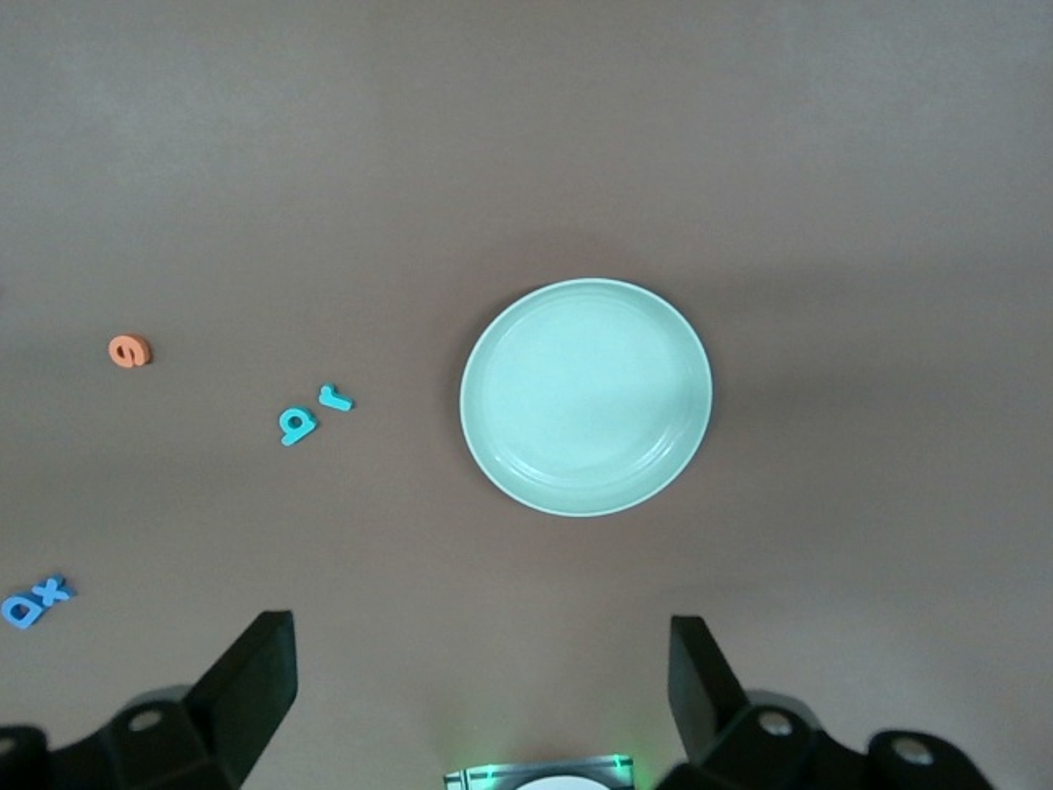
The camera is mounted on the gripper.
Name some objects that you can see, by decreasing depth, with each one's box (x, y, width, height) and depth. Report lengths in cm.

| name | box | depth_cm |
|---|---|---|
| blue letter | [31, 574, 45, 35] | 54.8 |
| turquoise plate | [461, 278, 251, 239] | 52.0 |
| blue letter | [278, 407, 40, 39] | 51.8 |
| blue letter | [319, 383, 35, 28] | 50.6 |

